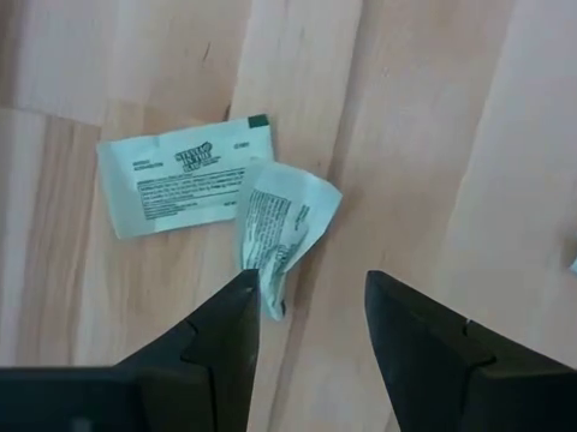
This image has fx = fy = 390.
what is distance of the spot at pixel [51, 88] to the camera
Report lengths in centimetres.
13.3 cm.

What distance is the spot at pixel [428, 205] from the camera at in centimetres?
14.6 cm.

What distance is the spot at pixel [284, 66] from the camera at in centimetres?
13.5 cm.

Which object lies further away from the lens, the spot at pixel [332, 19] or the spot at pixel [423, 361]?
The spot at pixel [332, 19].

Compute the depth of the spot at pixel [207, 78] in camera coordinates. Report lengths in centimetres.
13.5 cm.

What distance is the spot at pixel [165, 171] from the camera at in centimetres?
13.8 cm.

